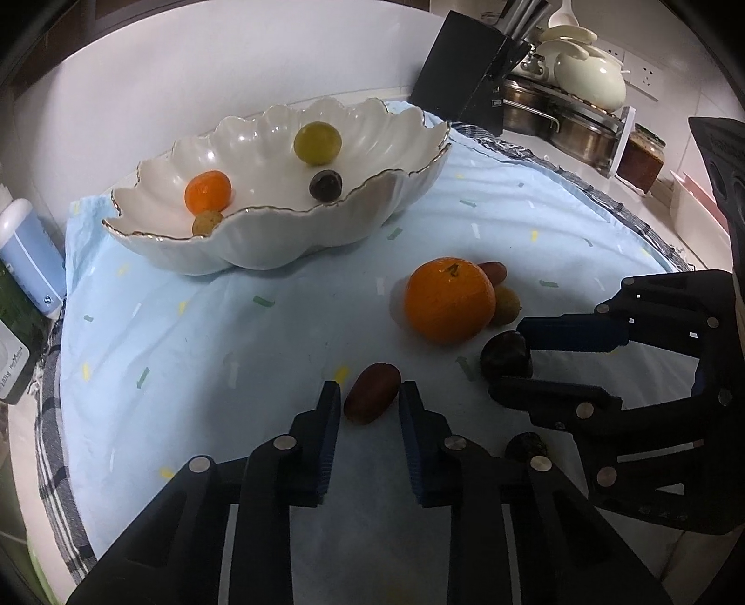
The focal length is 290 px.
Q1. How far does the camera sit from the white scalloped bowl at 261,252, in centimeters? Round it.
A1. 13 centimeters.

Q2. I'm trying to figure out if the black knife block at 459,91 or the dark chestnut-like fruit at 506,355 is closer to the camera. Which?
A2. The dark chestnut-like fruit.

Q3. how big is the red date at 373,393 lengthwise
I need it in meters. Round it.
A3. 0.03 meters.

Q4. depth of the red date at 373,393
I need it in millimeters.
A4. 119 millimeters.

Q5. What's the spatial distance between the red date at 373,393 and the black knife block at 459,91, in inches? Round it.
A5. 19 inches.

